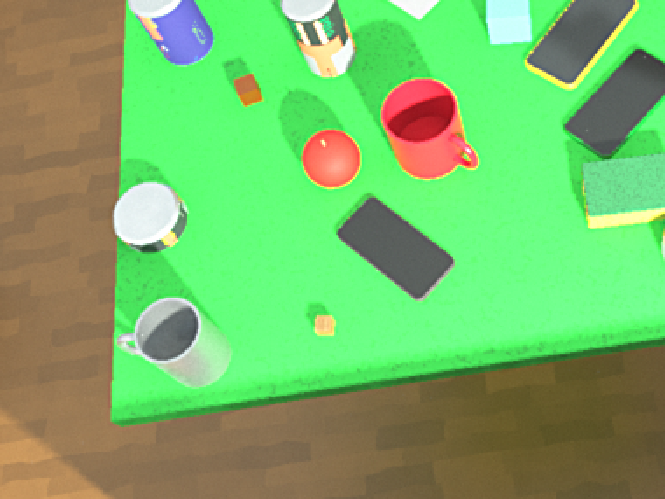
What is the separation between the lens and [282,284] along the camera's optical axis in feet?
3.656

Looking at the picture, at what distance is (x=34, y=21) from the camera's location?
2.653 meters

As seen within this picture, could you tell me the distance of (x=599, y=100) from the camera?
3.611 feet

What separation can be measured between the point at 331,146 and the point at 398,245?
14.0 cm

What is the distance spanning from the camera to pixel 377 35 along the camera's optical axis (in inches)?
48.45

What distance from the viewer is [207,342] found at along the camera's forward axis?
1.029 meters

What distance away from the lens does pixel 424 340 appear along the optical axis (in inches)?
40.96

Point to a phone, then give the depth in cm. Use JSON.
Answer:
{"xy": [396, 249], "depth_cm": 108.7}

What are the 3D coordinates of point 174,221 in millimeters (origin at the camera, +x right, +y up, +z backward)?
(-188, 33, -1149)

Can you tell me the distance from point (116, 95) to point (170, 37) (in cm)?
130.2

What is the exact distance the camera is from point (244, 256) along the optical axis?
114.3 cm

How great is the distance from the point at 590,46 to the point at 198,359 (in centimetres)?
60.3

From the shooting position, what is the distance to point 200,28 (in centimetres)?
124.7

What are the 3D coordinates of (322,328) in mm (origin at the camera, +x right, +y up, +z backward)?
(-10, -89, -1058)

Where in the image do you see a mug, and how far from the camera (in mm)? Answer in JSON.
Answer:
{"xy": [174, 337], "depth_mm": 1104}

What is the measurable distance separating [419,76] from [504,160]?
0.554 ft
